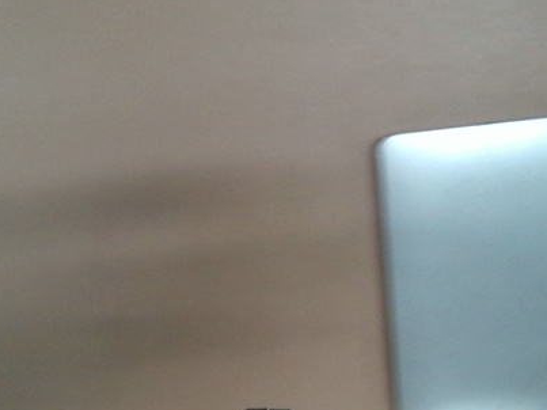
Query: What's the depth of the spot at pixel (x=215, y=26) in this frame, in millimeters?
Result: 311 mm.
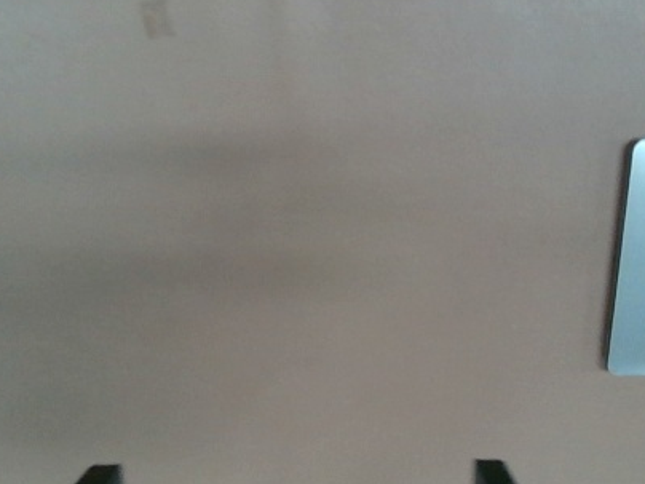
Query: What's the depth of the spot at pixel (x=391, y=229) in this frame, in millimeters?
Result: 527 mm.
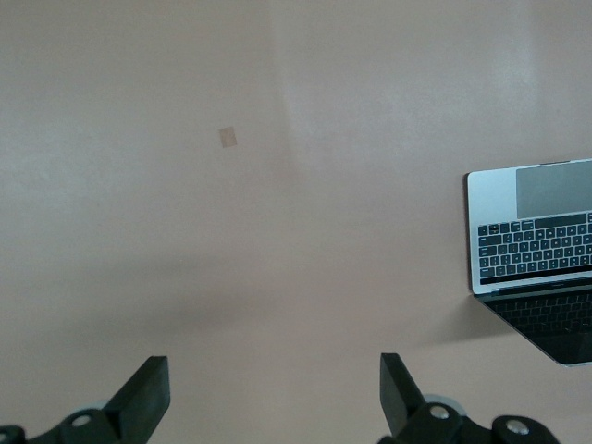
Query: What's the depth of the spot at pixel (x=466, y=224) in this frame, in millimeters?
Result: 601 mm.
